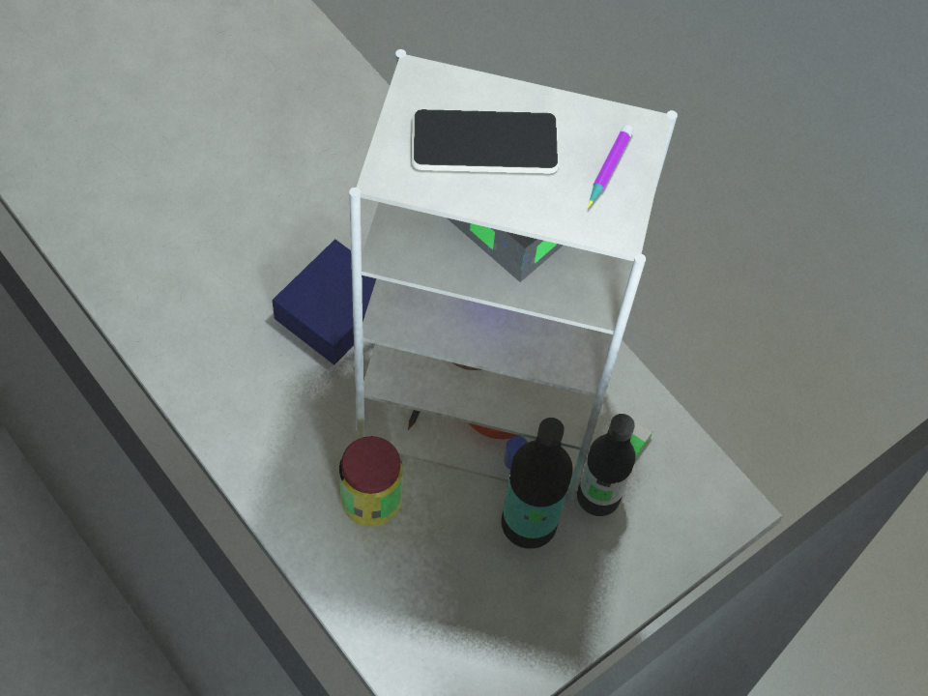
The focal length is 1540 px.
Prompt: Depth to the surface at 725,662, please. Round it.
Response: 1.9 meters

Prompt: What's the distance between the phone at 485,141 and the bottle at 608,468? Round it.
Response: 0.5 meters

Prompt: Tell me the distance between the camera and the box at 323,303. Round it.
Response: 2.1 meters

Prompt: At what distance from the camera does the surface at 689,467 appear? Round it.
Response: 2.1 meters

Prompt: From where this photo was taken, how far away is the phone at 485,141? Round it.
Response: 1.6 meters

Prompt: In this photo, does the bottle at 608,468 lie less than 0.8 meters from the point the shot was taken from? Write 1 for yes and 0 for no.
Response: 0

Prompt: Please report the distance between the lens and the surface at 233,484. Round it.
Response: 2.1 meters

Prompt: Depth of the surface at 426,377 from the viewer? Round it.
Response: 2.0 meters

